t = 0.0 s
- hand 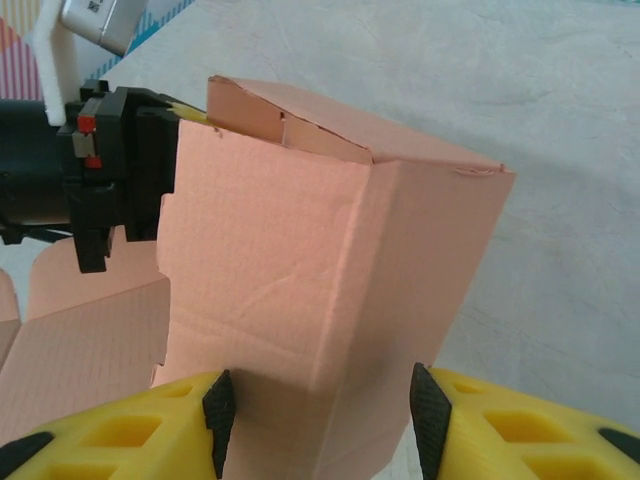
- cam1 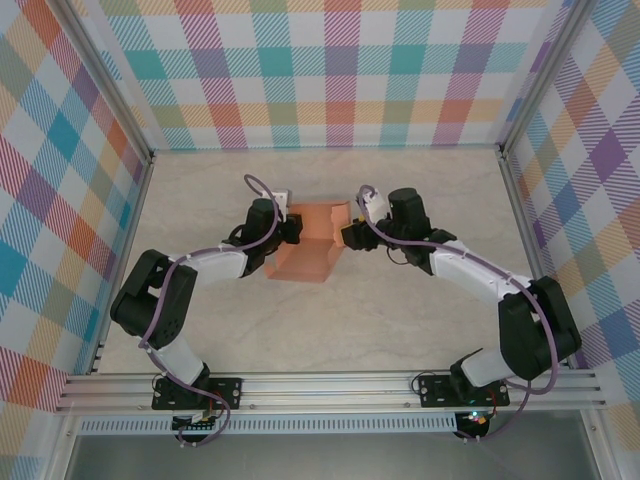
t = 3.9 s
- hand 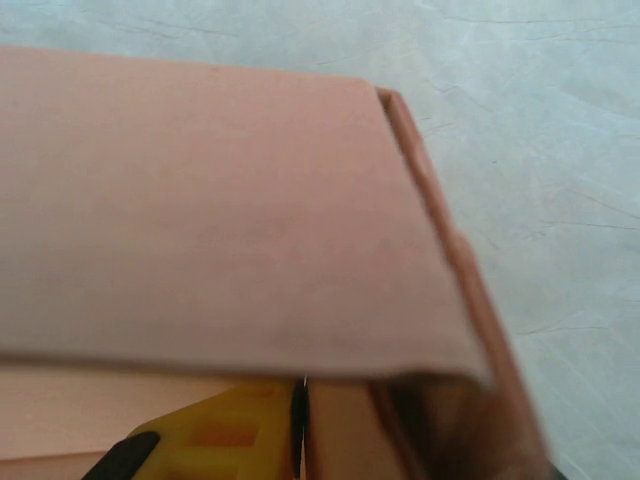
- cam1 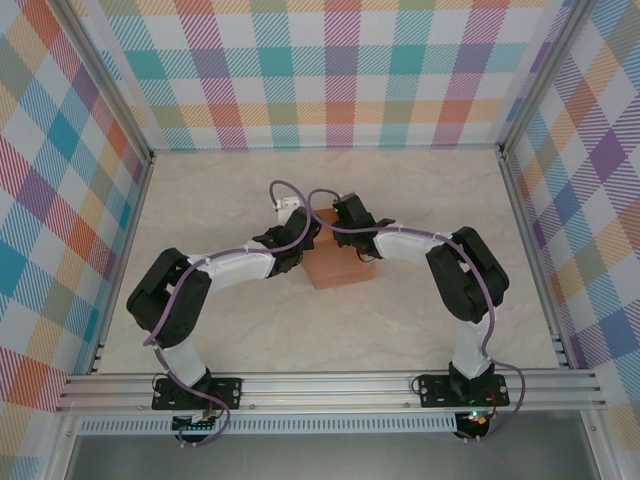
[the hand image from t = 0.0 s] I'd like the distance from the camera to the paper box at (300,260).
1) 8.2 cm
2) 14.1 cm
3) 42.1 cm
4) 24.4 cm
1) 8.2 cm
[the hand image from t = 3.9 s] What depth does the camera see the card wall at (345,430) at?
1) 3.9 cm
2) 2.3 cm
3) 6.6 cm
3) 6.6 cm
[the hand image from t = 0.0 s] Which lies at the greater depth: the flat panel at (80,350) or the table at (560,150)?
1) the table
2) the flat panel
1) the table
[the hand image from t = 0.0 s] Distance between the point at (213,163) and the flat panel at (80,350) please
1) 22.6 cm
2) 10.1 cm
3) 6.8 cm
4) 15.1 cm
4) 15.1 cm
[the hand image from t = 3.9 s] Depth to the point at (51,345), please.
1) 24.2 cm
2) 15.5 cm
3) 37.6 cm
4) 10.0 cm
4) 10.0 cm
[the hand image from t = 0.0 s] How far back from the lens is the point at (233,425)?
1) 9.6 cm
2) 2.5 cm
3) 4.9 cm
1) 9.6 cm
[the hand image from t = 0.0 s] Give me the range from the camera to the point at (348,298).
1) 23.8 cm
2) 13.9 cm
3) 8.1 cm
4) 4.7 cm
3) 8.1 cm
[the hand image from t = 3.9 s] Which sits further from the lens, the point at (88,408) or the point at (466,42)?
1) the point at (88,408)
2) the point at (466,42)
2) the point at (466,42)
